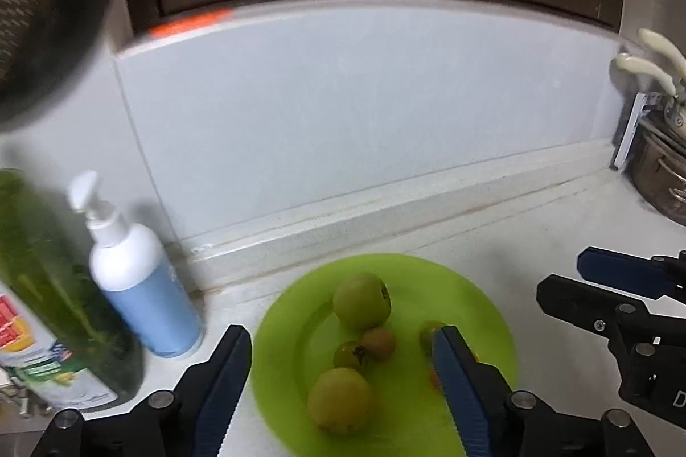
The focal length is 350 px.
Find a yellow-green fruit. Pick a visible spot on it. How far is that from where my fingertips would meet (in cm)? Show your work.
Where the fingertips would meet: pixel (340, 333), depth ≈ 13.1 cm
Yellow-green fruit: pixel (360, 298), depth ≈ 27.9 cm
Ahead = object depth - fingertip depth = 27.9 - 13.1 = 14.8 cm
Right of the fingertips ≈ 1.6 cm
Down from the fingertips ≈ 1.1 cm
Distance = √(ahead² + right² + down²) = √(14.8² + 1.6² + 1.1²) = 14.9 cm
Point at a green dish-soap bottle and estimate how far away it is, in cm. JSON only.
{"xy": [62, 357], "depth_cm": 18.3}
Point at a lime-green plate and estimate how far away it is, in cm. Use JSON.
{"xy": [410, 442], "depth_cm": 22.3}
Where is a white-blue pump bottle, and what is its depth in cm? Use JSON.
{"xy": [132, 270], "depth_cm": 21.0}
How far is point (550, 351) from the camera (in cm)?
27.5
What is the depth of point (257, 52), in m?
0.235
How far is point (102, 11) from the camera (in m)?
0.157
